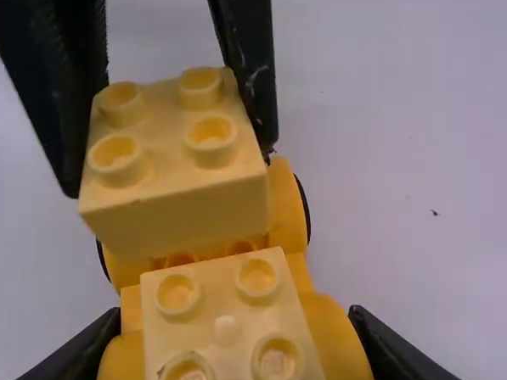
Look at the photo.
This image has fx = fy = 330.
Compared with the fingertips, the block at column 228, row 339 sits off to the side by two millimetres left.
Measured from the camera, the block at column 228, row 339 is sixty-three millimetres away.
